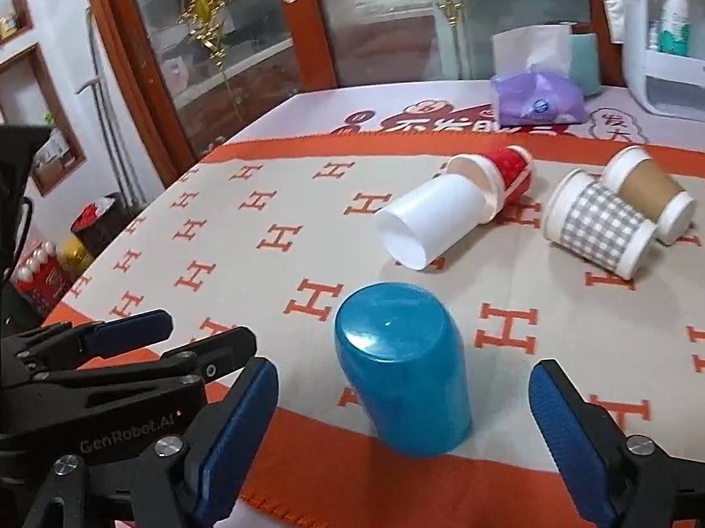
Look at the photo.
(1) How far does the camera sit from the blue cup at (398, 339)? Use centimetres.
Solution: 18.3 centimetres
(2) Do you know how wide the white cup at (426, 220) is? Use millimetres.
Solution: 62 millimetres
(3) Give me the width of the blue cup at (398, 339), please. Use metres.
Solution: 0.059 metres
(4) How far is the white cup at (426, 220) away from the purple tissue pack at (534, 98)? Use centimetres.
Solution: 34.4 centimetres
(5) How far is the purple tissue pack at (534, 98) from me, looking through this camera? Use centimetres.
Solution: 54.0 centimetres
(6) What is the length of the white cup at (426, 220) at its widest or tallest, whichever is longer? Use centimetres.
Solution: 10.4 centimetres
